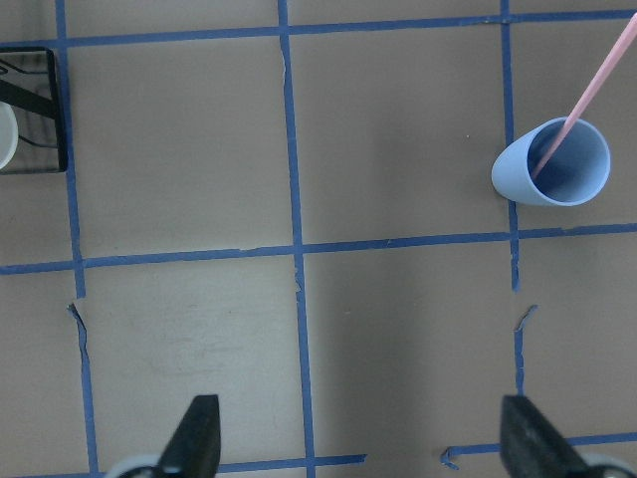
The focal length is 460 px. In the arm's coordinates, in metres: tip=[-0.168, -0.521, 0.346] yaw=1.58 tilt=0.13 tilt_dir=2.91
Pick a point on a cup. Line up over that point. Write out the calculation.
Cup: pixel (575, 173)
Spot straight below the gripper: (325, 297)
Error right in the image ≈ 0.246 m
Error up in the image ≈ 0.124 m
Image right, in the arm's axes = (cos(yaw), sin(yaw)) = (cos(1.58), sin(1.58)) = (-0.009, 1.000)
Image up, in the arm's axes = (-sin(yaw), cos(yaw)) = (-1.000, -0.009)
Move = error right * image right + error up * image up = 0.246 * (-0.009, 1.000) + 0.124 * (-1.000, -0.009) = (-0.126, 0.245) m
Goal = tip + move = (-0.168, -0.521) + (-0.126, 0.245) = (-0.294, -0.276) m
Length of the move = sqrt((-0.126)^2 + 0.245^2) = 0.276 m
Already lined up (within 0.02 m)? 0.276 >= 0.02, so no
